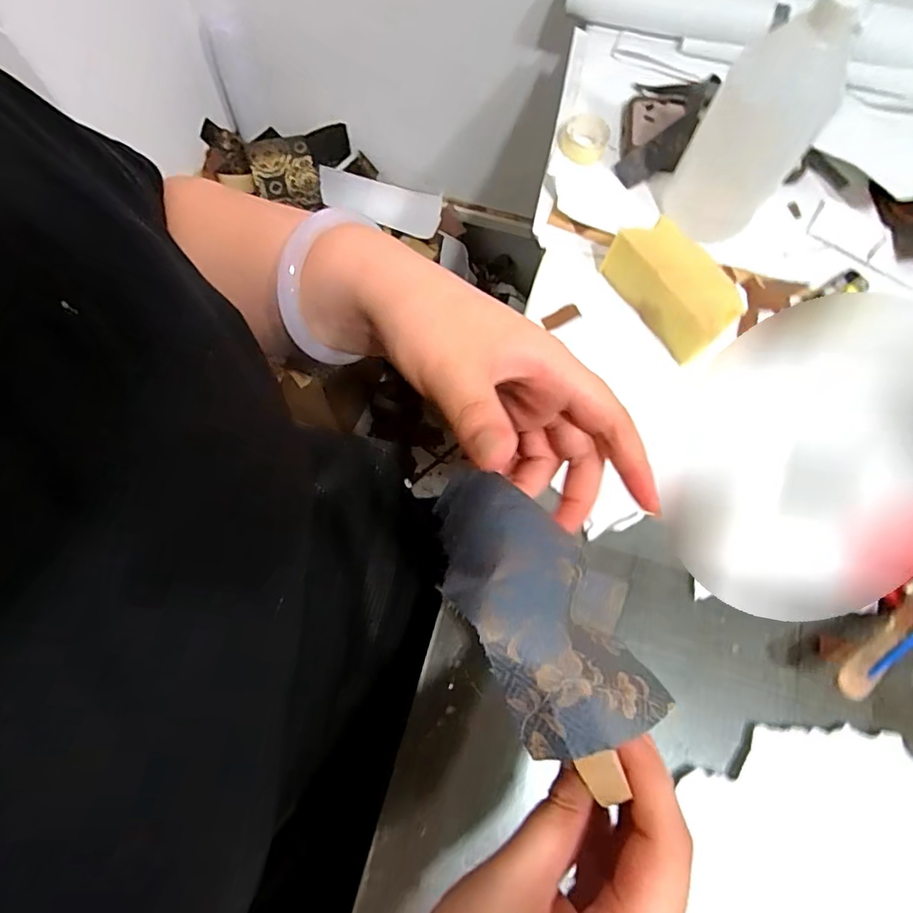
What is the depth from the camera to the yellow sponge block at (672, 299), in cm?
40.9
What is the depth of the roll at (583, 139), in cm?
47.3
